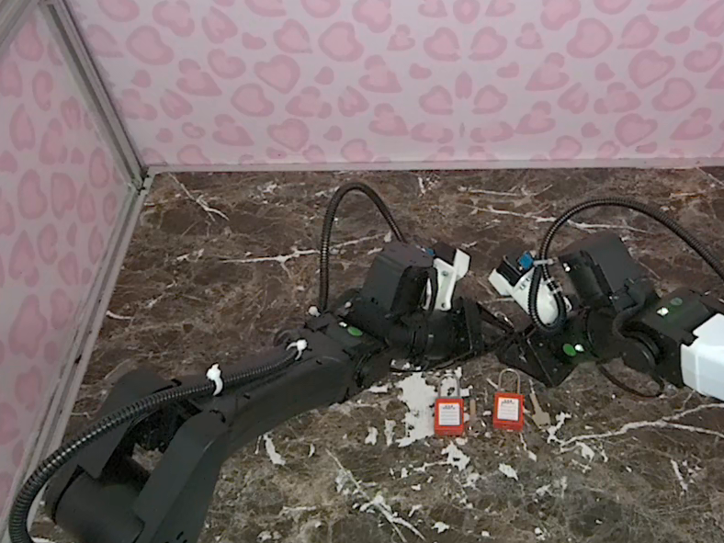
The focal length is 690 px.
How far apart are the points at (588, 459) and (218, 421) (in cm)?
57.1
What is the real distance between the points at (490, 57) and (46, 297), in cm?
76.3
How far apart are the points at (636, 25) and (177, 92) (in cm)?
74.8
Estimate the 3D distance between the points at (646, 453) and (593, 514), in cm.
11.1
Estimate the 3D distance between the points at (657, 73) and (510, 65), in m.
0.242
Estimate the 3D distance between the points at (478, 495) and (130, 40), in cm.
84.3
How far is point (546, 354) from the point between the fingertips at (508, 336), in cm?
11.3
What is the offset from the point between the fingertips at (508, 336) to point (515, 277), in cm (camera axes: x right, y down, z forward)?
-0.4, -8.2, -10.2
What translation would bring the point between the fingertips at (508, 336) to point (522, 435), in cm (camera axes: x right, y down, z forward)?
2.5, 14.2, 6.2
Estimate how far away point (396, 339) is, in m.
0.734
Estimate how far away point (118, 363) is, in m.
0.990
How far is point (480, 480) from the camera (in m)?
0.879
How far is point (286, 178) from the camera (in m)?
1.227
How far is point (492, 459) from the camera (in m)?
0.894
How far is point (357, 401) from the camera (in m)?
0.946
